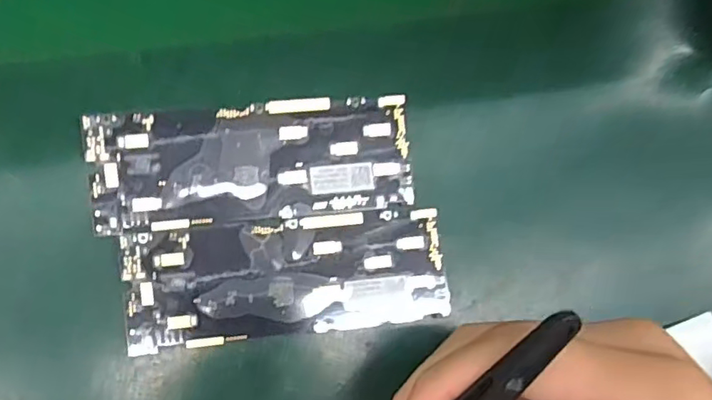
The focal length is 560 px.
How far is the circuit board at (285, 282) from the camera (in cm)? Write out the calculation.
Edge pixels: (124, 296), (442, 257)
True span ≈ 12.3 cm
Span in the image = √((442 - 124)² + (296 - 257)²) = 320 px
Distance from the camera = focal length · true span / span in the image = 560 · 12.3 / 320 = 21.5 cm
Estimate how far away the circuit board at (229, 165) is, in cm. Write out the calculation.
Edge pixels: (88, 177), (408, 148)
True span ≈ 12.4 cm
Span in the image = √((408 - 88)² + (177 - 148)²) = 321 px
Distance from the camera = focal length · true span / span in the image = 560 · 12.4 / 321 = 21.6 cm
